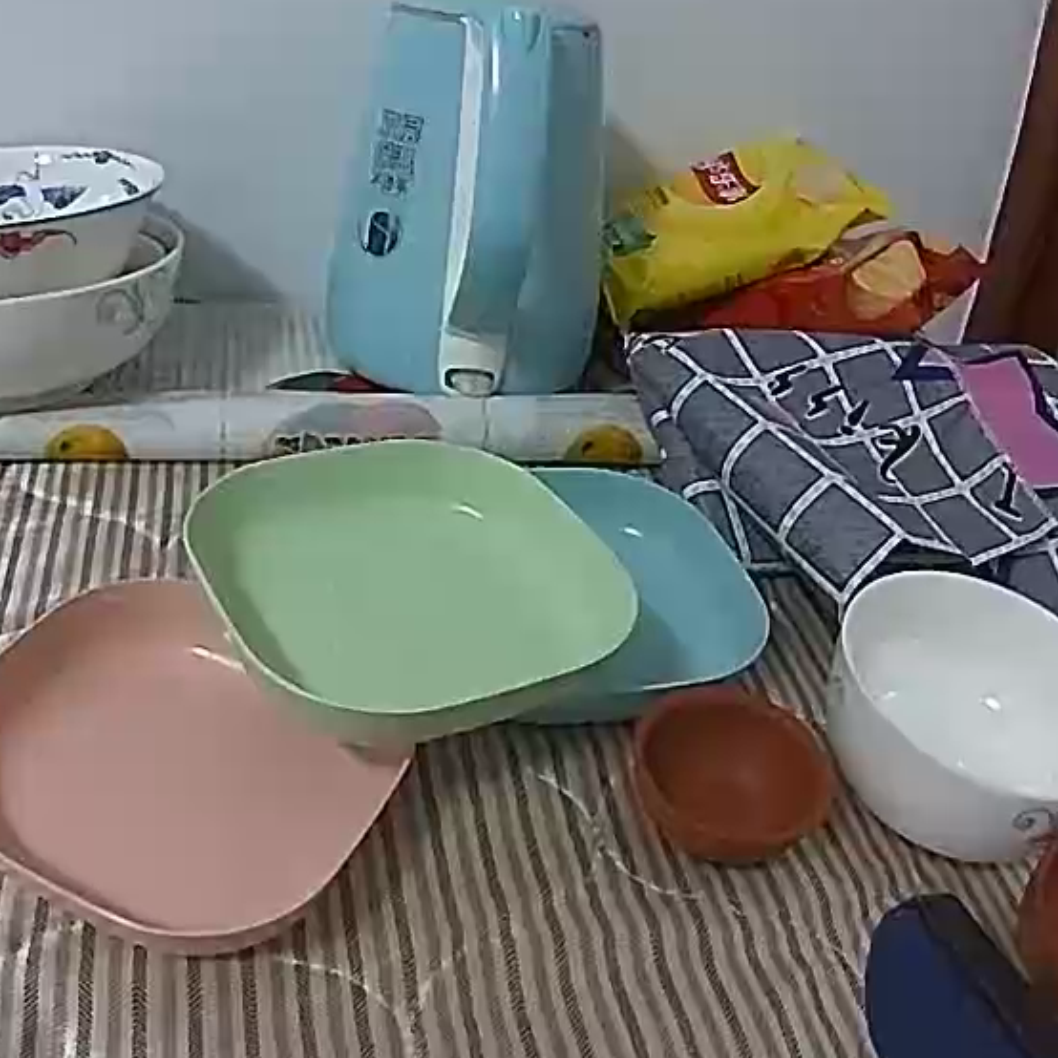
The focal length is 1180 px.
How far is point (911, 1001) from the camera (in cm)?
9.7
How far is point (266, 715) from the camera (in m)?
0.408
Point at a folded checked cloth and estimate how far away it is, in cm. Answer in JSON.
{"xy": [906, 442], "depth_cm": 53.7}
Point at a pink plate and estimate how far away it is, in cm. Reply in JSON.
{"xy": [151, 768], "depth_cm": 38.7}
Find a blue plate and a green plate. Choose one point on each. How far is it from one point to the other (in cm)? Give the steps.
Blue plate: pixel (677, 579), depth ≈ 48.4 cm
Green plate: pixel (411, 589), depth ≈ 42.7 cm
Gap in the image plane ≈ 11.3 cm
Depth gap = 48.4 − 42.7 = 5.7 cm
Distance = √(gap in the image plane² + depth gap²) = √(11.3² + 5.7²) = 12.7 cm
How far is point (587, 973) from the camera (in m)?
0.342
